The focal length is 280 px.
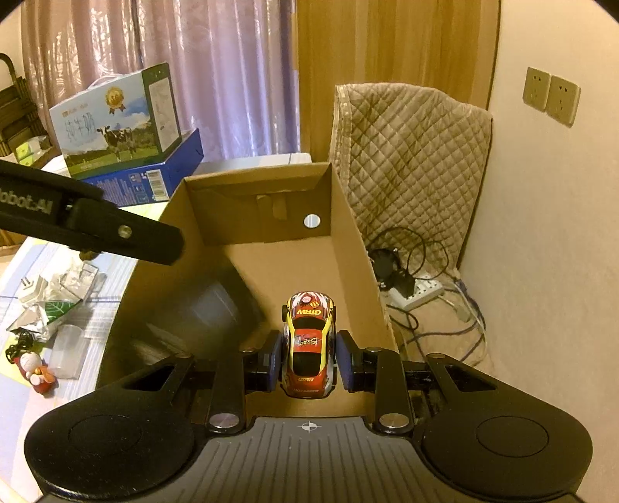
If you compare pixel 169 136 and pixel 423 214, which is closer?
pixel 169 136

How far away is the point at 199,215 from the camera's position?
16.02 inches

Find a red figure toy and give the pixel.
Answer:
[33, 372]

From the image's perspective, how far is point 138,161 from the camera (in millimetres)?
497

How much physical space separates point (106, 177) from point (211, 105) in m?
1.05

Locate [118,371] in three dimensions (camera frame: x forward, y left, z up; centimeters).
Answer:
(18.1, 14.8, -8.1)

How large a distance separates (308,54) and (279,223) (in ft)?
1.39

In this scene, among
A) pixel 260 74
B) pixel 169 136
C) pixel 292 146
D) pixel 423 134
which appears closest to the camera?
pixel 169 136

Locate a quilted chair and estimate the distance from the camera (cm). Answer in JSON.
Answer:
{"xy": [406, 155], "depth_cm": 63.6}

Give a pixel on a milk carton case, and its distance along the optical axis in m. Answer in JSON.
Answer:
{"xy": [112, 120], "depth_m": 0.422}

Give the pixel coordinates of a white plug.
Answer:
[33,288]

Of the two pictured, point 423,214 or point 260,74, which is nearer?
point 423,214

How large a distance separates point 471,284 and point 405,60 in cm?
64.7

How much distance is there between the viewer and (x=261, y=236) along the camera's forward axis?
0.45m

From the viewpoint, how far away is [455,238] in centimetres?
77.8

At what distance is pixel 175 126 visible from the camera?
0.54 m

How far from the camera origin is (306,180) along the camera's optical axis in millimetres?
384

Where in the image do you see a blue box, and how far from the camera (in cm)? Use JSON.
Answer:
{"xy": [155, 182], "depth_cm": 52.9}

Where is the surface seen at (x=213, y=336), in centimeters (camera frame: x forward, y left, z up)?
(33.7, 11.6, -8.4)

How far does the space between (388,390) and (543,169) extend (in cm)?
63.8

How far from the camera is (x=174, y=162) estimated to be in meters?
0.55

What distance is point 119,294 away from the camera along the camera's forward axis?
38.7 centimetres
